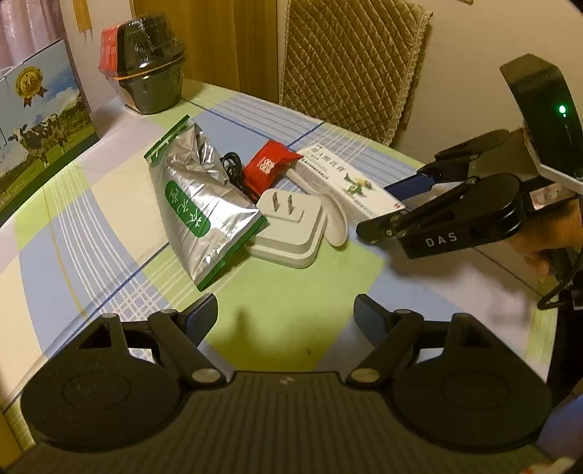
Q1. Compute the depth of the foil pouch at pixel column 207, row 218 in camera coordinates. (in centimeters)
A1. It's roughly 21.9 cm from the lens.

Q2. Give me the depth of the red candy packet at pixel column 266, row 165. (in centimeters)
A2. It's about 27.2 cm away.

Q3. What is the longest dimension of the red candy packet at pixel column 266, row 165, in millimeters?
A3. I make the red candy packet at pixel column 266, row 165 about 58 mm.

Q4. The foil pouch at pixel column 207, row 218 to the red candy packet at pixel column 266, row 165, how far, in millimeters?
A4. I'd say 90 mm.

